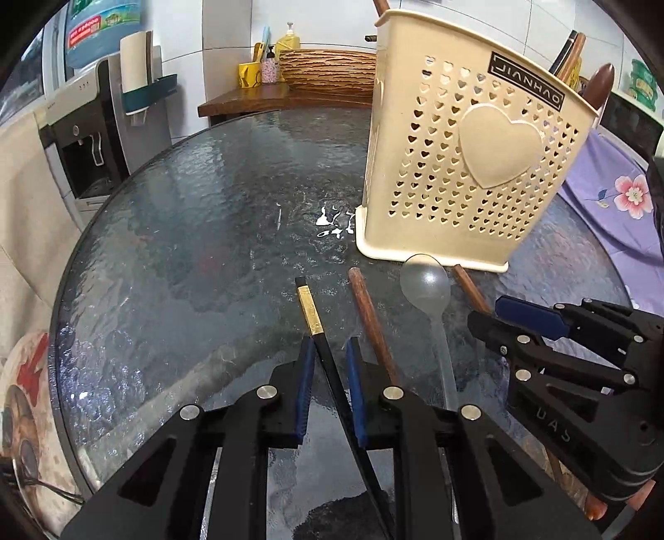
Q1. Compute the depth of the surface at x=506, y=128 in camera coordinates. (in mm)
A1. 92 millimeters.

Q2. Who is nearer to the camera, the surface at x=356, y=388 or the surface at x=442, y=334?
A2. The surface at x=356, y=388.

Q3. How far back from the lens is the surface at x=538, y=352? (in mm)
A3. 80 millimeters.

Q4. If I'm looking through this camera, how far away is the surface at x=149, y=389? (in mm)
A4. 107 millimeters.

